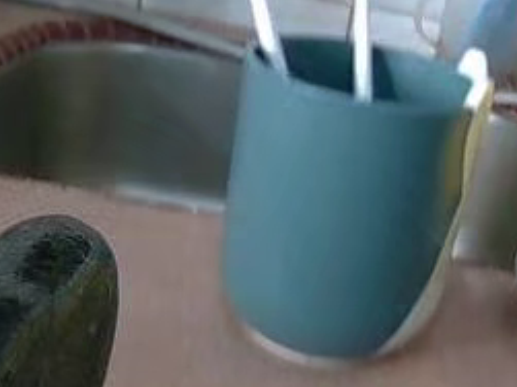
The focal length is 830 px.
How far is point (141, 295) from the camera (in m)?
0.300
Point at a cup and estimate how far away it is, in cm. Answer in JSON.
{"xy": [347, 186], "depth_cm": 23.4}
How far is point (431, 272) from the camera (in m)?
0.263
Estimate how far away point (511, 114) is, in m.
0.654
